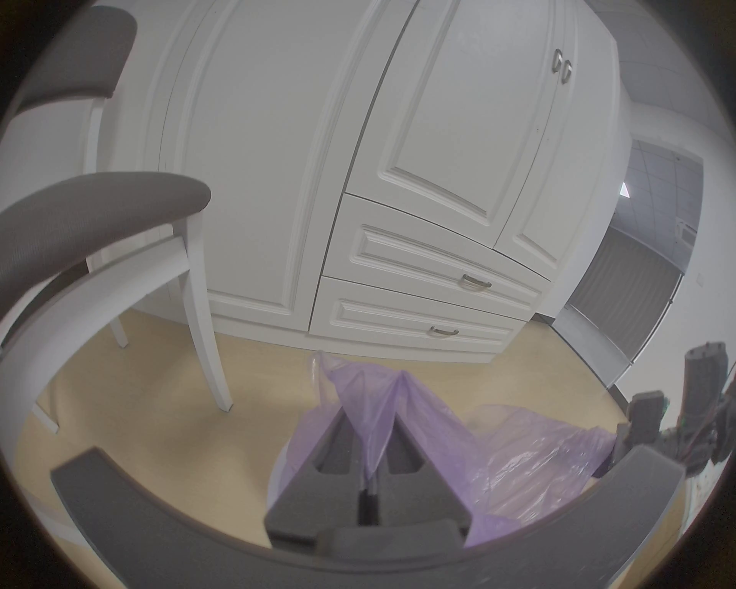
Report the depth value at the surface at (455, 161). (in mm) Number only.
336
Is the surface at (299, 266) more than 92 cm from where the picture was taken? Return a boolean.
false
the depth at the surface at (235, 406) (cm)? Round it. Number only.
36
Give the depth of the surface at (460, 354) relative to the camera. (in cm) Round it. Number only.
70
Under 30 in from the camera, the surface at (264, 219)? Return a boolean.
true
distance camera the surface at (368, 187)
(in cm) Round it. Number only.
35
